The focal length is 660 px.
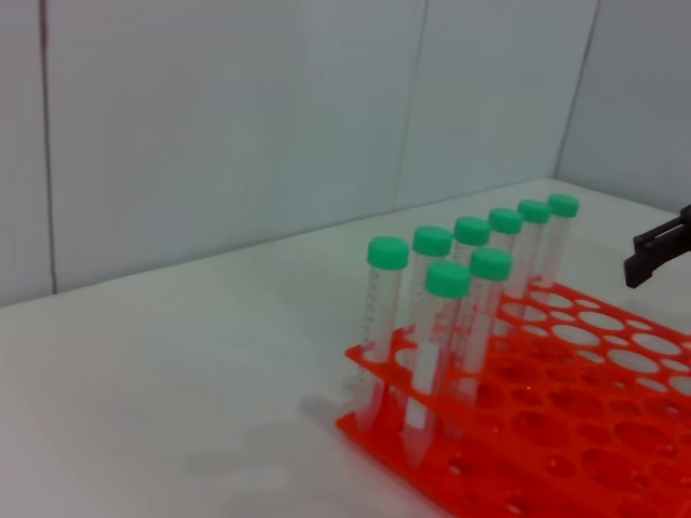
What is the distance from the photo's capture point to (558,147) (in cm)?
99.7

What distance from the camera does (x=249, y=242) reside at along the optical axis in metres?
0.615

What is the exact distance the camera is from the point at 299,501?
322 millimetres

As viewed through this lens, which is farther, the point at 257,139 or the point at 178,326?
the point at 257,139

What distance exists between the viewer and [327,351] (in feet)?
1.491

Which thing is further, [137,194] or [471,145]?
[471,145]

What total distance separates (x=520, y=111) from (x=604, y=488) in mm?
678

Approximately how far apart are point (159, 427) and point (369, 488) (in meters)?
0.119

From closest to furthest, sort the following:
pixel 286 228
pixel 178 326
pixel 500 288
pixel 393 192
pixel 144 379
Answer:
pixel 500 288 → pixel 144 379 → pixel 178 326 → pixel 286 228 → pixel 393 192

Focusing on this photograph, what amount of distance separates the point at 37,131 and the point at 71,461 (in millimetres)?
223

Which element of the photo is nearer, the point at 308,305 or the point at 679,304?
the point at 308,305

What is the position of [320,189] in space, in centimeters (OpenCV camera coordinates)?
(-1.8, -7.2, 65.5)

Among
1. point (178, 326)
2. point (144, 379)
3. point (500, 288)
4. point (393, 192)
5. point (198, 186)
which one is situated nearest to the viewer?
point (500, 288)

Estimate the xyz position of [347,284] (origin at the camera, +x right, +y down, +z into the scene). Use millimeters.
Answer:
(8, 19, 560)

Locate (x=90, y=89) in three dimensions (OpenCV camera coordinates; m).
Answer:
(-0.168, -0.117, 0.449)

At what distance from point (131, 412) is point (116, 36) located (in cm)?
25.2

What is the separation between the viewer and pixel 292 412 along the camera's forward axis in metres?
0.386

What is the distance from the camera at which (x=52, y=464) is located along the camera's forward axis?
1.068ft

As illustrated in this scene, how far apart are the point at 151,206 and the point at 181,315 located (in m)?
0.100

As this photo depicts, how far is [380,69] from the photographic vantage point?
65.0 centimetres

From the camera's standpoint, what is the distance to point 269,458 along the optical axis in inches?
13.69

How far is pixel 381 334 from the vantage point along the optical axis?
0.339 meters

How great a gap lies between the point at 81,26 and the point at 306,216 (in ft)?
0.932
